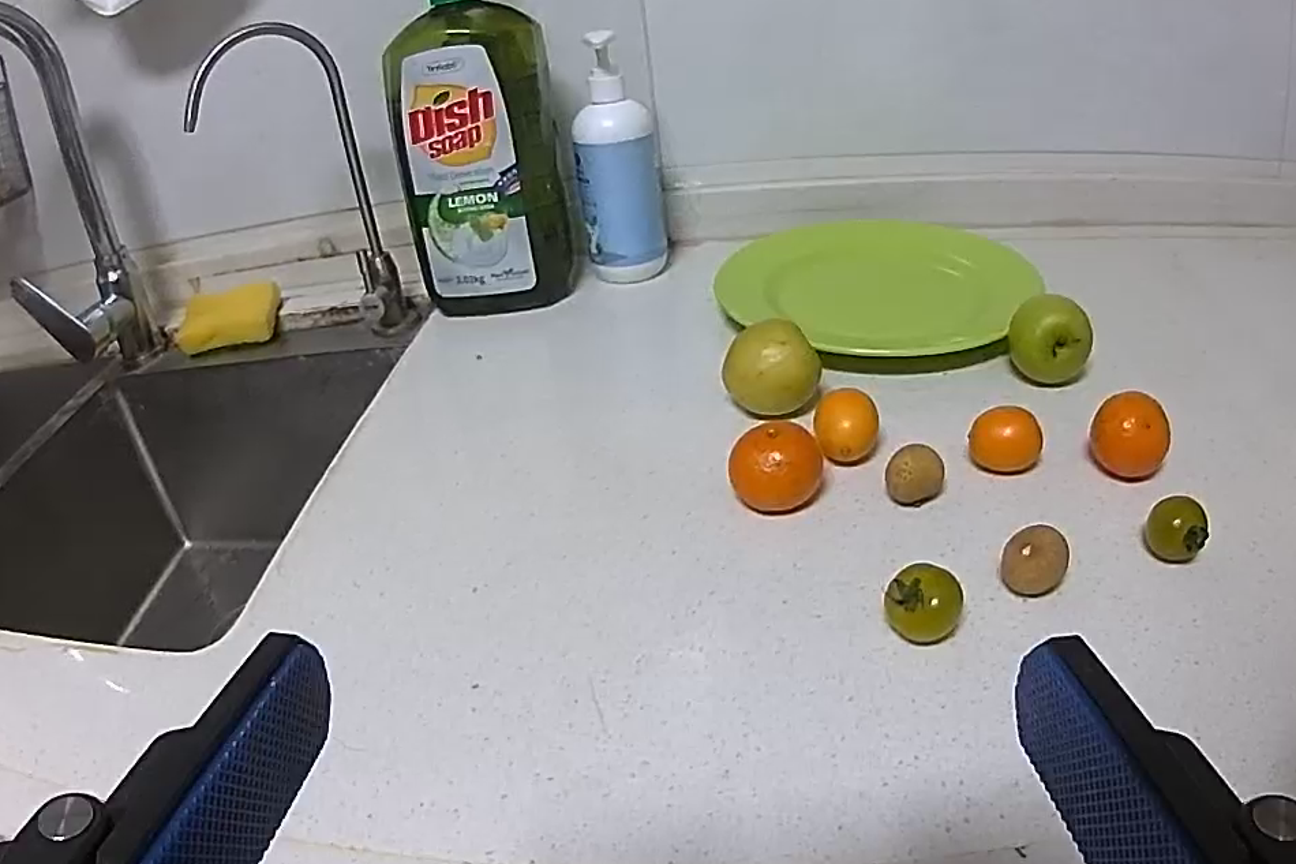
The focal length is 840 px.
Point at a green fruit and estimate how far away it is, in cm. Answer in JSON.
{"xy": [768, 371], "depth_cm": 42.2}
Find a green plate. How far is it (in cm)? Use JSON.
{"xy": [860, 285], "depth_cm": 57.0}
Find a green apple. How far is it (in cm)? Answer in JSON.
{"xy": [1049, 335], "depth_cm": 42.3}
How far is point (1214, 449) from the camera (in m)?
0.372
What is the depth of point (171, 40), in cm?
61.1
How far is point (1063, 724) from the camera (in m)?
0.092
